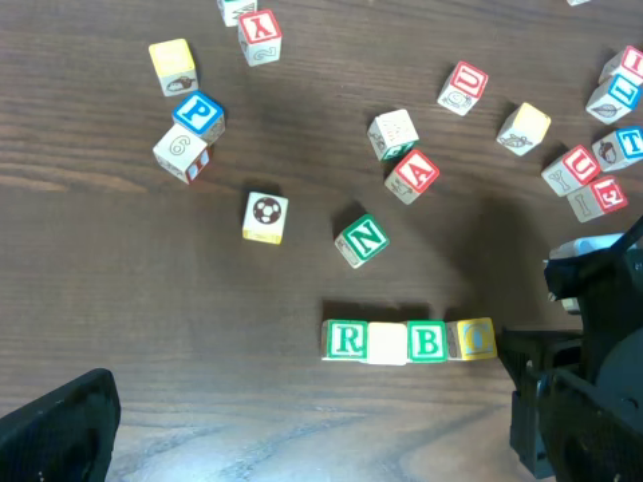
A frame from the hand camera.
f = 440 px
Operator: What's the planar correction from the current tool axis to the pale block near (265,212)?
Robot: Left: 0.044 metres, down: 0.052 metres.
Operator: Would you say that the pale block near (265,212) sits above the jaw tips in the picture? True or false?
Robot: True.
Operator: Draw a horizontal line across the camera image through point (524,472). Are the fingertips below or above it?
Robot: Above.
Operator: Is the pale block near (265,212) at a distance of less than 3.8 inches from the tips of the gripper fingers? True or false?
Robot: False.
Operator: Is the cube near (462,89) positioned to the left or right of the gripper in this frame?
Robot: Right.
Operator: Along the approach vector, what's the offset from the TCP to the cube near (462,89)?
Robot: Around 0.336 metres.
